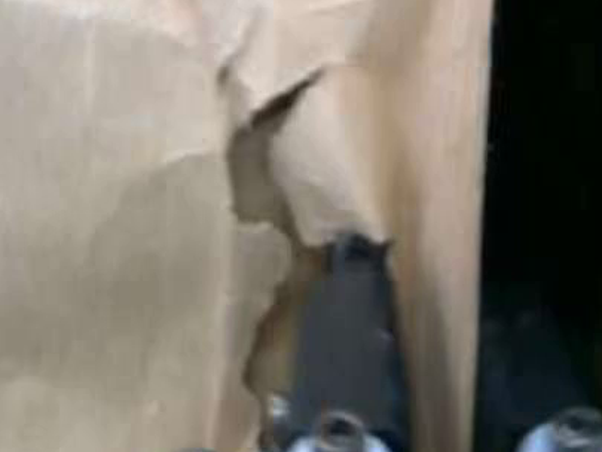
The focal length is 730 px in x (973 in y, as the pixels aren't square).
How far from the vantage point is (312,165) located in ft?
0.41

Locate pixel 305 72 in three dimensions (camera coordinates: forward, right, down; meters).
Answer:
(0.127, 0.001, -0.020)

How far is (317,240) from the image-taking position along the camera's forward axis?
130 mm

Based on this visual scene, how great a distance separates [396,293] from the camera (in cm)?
11.3

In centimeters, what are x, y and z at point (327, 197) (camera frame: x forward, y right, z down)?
(12.6, 0.5, -0.4)

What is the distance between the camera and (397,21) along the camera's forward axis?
0.409ft

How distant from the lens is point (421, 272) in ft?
0.37

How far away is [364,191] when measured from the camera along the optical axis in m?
0.12

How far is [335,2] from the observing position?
127 millimetres

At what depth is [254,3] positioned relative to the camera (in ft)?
0.43

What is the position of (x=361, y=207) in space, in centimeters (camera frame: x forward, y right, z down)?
(12.3, 1.1, -0.2)

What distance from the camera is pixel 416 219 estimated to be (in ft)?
0.38

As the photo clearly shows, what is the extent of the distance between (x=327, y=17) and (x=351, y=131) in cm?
1.6
